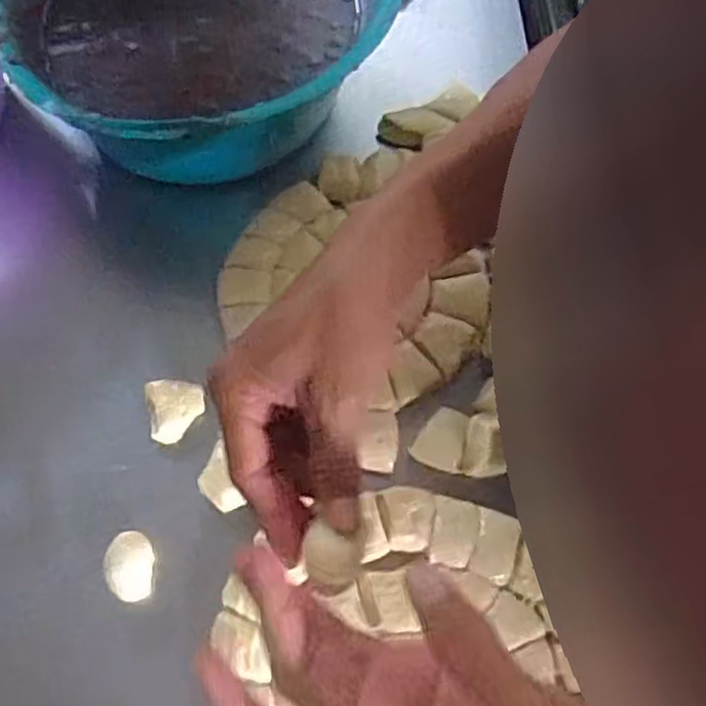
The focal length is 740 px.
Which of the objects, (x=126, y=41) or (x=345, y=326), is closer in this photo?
(x=345, y=326)

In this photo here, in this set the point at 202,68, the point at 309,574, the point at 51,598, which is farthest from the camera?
the point at 202,68

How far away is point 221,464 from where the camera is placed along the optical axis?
49.3 cm

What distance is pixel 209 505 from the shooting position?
1.661 feet

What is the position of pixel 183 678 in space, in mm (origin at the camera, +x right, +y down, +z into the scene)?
(-118, 213, 494)

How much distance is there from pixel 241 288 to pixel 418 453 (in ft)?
0.56

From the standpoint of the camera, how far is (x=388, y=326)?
1.143ft

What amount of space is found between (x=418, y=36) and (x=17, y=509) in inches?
21.57

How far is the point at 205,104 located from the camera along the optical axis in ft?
1.74

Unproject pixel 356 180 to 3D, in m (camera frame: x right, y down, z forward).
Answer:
(-0.003, -0.141, 0.590)

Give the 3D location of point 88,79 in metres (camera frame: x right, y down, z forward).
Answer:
(-0.200, -0.206, 0.509)

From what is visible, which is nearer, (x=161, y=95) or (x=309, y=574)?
(x=309, y=574)

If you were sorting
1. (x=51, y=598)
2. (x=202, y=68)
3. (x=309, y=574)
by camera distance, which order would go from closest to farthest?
(x=309, y=574) < (x=51, y=598) < (x=202, y=68)

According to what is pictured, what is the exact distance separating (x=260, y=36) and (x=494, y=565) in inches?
16.61

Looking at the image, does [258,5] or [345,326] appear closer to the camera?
[345,326]

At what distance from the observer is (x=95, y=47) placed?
52.4cm

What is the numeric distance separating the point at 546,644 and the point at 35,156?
49.9 centimetres

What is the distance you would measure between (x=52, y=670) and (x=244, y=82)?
0.44 metres

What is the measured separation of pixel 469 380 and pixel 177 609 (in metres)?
0.26

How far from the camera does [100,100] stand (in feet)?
1.64

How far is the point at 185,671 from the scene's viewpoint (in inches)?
19.49

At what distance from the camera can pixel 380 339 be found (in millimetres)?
345

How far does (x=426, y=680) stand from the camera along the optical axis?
0.32 metres
